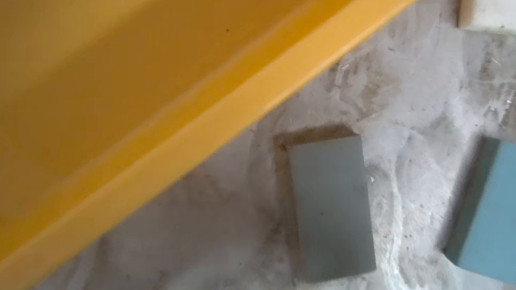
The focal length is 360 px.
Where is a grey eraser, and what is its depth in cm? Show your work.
Location: (331, 206)
Edges: (324, 141), (340, 277)
Size in pixels = sqrt((340 - 324)**2 + (277 - 141)**2) = 137 px
Actual size ~ 4.3 cm
Distance = focal length * actual size / size in pixels = 360 * 4.3 / 137 = 11.3 cm
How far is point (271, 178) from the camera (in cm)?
12.4
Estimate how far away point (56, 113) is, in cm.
11.2
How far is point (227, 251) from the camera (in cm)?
12.5
